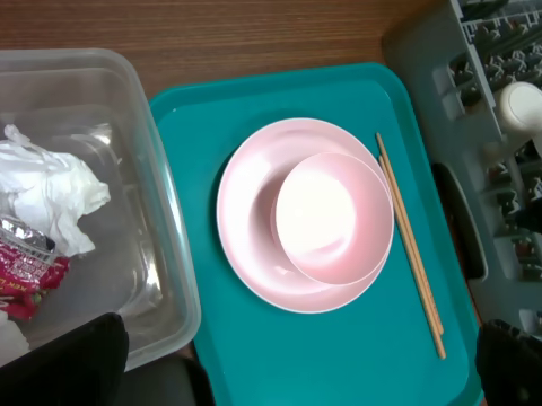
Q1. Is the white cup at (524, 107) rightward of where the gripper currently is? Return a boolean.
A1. true

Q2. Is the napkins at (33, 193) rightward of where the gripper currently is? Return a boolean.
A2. false

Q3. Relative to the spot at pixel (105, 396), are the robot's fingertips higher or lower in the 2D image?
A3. higher

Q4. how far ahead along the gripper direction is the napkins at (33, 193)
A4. 15.6 cm

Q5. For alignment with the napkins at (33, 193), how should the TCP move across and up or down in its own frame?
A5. 18.5 cm left / 3.1 cm down

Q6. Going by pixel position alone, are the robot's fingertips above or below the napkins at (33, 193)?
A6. below

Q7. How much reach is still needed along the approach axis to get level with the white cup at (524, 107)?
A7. 29.6 cm

